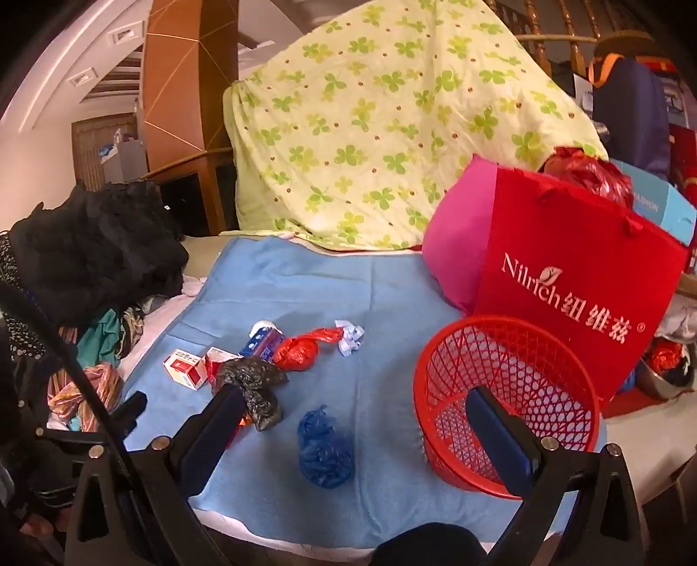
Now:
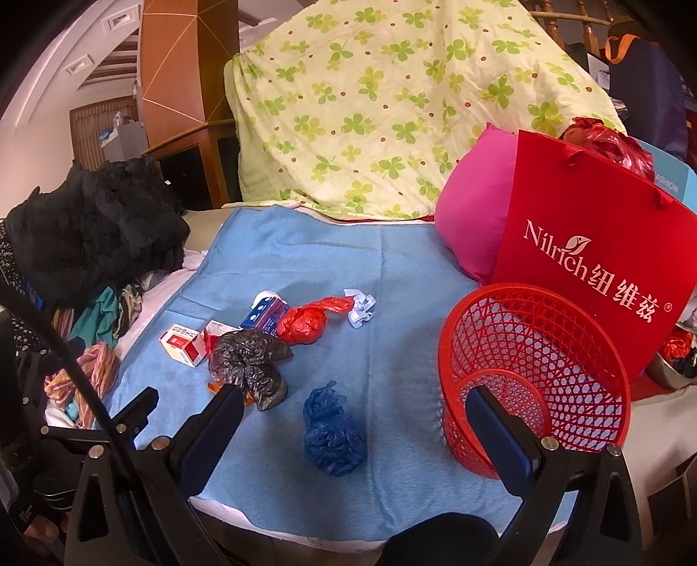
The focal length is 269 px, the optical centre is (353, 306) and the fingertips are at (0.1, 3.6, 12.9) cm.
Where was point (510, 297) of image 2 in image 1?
[485, 328]
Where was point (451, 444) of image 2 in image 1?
[431, 461]
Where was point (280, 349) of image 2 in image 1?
[277, 376]
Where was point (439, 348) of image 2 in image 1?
[415, 376]
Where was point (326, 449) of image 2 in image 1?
[317, 464]
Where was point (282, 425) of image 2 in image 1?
[278, 443]
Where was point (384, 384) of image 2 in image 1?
[371, 407]
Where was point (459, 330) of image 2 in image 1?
[435, 359]
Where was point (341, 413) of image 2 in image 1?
[331, 433]
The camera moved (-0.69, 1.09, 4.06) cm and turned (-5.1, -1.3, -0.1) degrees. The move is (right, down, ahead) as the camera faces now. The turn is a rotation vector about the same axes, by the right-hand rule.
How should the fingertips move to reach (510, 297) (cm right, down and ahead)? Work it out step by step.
Same point in image 1: (485, 328)
Lens distortion: too large to triangulate
Estimated depth ≈ 28.4 cm
Right of the camera ≈ 19.0 cm
Down from the camera ≈ -1.1 cm
From the fingertips = (right, down, depth) − fingertips = (19.0, -1.1, 28.4) − (0.1, 3.6, 12.9) = (18.9, -4.7, 15.5) cm
If I closed now, would that point be between the fingertips? no
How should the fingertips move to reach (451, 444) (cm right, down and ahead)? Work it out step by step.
Same point in image 1: (431, 461)
Lens distortion: too large to triangulate
Estimated depth ≈ 26.1 cm
Right of the camera ≈ 11.2 cm
Down from the camera ≈ 15.7 cm
From the fingertips = (right, down, depth) − fingertips = (11.2, 15.7, 26.1) − (0.1, 3.6, 12.9) = (11.1, 12.1, 13.2) cm
If I closed now, would that point be between the fingertips? no
